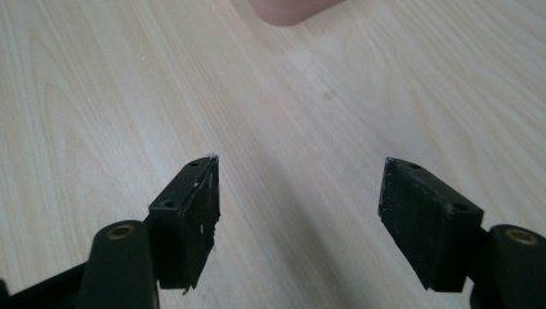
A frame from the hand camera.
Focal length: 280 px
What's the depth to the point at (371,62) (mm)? 172
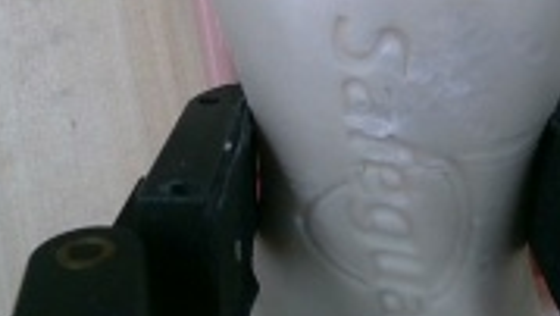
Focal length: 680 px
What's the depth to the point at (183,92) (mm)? 177
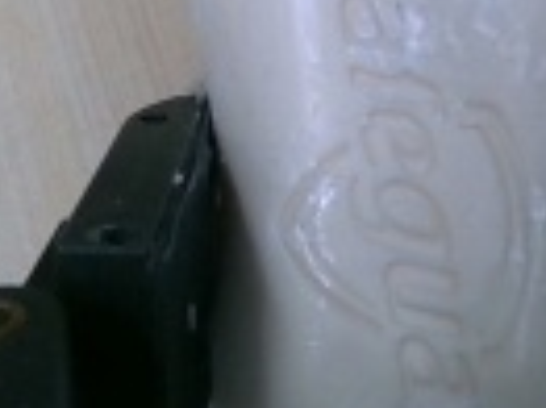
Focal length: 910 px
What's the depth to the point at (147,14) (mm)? 174
